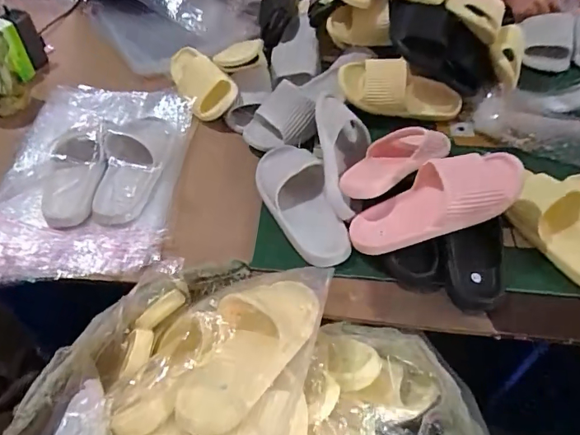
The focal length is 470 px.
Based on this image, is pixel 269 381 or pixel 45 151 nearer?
pixel 269 381

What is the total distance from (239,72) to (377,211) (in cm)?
44.9

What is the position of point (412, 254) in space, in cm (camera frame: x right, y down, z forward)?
(18.0, 5.4, 70.6)

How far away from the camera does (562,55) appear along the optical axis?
1032 millimetres

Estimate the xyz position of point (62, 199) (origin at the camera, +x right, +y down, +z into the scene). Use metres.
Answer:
(-0.402, -0.031, 0.811)

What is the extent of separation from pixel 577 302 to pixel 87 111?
0.962 metres

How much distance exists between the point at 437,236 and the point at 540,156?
1.122 ft

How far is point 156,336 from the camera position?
61.8cm

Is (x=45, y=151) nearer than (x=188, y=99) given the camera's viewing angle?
Yes

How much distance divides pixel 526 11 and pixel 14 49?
117.0cm

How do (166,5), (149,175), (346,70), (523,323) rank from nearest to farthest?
1. (523,323)
2. (149,175)
3. (346,70)
4. (166,5)

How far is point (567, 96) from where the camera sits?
98.8 centimetres

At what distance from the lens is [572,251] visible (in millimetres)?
730

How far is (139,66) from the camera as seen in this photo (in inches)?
46.27

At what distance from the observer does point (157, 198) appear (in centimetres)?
81.8

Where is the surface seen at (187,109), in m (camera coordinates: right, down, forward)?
(-0.213, -0.223, 0.966)

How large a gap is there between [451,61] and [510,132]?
177 millimetres

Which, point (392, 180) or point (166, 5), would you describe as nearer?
point (392, 180)

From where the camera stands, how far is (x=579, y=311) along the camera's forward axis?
68.3 cm

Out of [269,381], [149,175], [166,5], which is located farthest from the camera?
[166,5]

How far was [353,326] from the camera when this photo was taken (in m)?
0.686

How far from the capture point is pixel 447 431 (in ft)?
1.986

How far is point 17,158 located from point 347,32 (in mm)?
722
